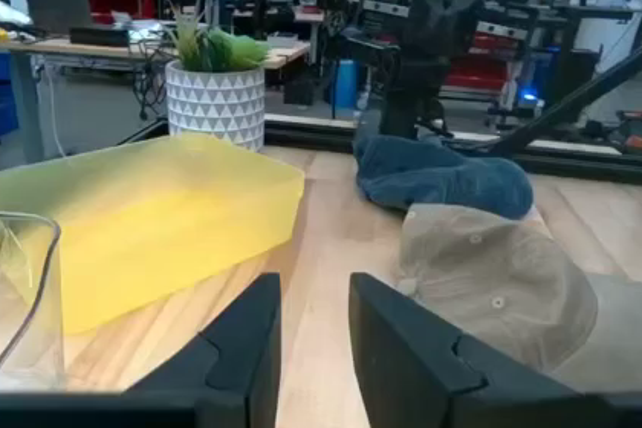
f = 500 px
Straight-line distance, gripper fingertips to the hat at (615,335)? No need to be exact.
about 31 cm
